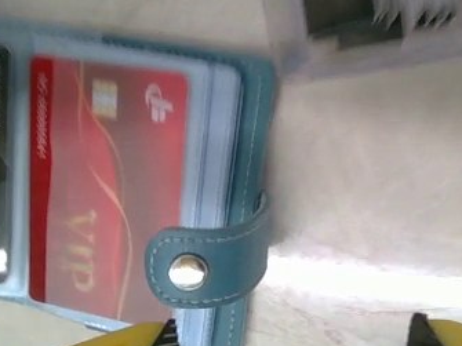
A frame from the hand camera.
Q: Tell me the distance from the camera to the card holder at (228, 250). Answer in cm. Return JSON.
A: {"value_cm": 14.3}
Q: how long is the thing, the red card at (108, 123)
Answer in cm. Return JSON.
A: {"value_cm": 8.4}
Q: Using depth, how far is the red card at (108, 123) from the card holder at (228, 250)? Answer in cm. Return JSON.
A: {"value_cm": 6.0}
